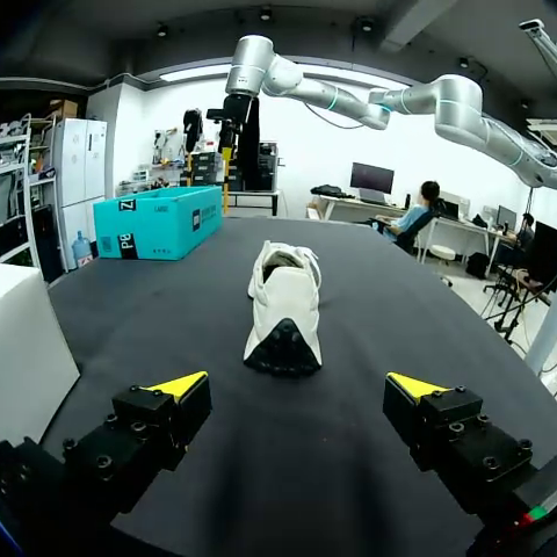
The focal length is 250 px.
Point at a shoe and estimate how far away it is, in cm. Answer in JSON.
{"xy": [283, 347], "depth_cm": 24.3}
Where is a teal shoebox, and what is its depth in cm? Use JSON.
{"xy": [163, 223], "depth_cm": 50.5}
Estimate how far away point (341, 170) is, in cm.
306.2
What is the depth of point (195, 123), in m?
2.120
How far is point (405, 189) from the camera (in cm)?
316.2
